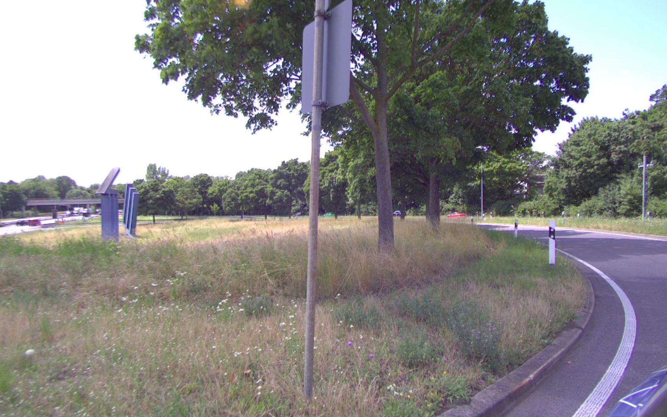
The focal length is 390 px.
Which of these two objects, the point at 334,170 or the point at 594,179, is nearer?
the point at 594,179

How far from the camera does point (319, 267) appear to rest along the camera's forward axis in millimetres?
6614

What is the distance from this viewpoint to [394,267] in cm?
724

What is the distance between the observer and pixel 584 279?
8.14 m

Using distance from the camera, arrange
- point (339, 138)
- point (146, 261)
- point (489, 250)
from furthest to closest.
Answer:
1. point (339, 138)
2. point (489, 250)
3. point (146, 261)

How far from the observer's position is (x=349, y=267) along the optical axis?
6.69 metres

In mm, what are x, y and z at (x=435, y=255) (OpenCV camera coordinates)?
(2327, 1030, 8921)

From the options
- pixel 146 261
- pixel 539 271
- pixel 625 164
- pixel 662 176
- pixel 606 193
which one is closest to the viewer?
pixel 146 261

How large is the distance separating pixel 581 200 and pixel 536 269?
49.7 meters

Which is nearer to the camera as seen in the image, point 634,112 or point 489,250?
point 489,250

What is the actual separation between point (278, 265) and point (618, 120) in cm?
6801

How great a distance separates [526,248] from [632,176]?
40.1 metres

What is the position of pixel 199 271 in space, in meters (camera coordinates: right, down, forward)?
(-2.28, 1.02, 6.50)

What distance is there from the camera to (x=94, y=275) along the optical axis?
5.33m

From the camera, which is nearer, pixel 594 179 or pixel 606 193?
pixel 606 193

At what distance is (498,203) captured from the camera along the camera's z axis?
65214 millimetres

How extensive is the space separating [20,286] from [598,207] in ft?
176

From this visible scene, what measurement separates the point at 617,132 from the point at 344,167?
114 feet

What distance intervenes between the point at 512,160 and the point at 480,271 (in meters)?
60.7

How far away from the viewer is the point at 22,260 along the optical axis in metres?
6.55

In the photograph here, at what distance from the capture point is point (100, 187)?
59.8m

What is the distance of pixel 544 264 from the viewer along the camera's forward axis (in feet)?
31.8

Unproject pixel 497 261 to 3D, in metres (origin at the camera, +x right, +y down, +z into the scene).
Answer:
(4.17, 1.29, 10.05)
